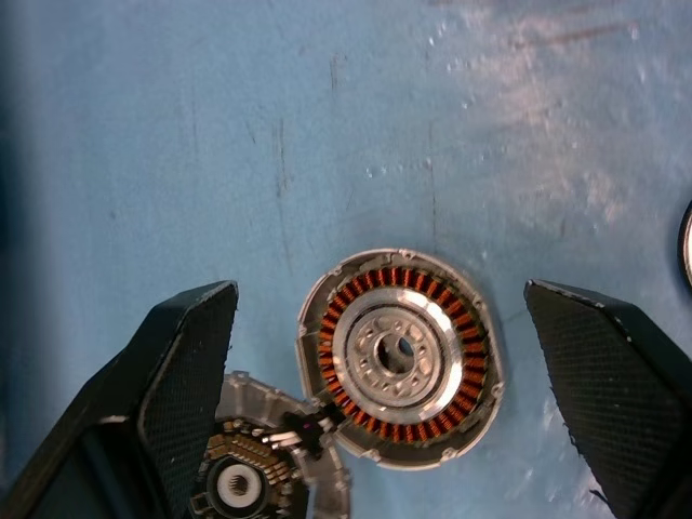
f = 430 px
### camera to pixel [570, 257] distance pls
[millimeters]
~178 mm

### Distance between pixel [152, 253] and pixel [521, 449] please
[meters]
~0.257 m

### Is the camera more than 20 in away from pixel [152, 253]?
Nope

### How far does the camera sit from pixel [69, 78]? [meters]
~0.345 m

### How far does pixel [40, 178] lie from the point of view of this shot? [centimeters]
~36.4 cm

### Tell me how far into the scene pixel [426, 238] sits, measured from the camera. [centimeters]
~20.7 cm

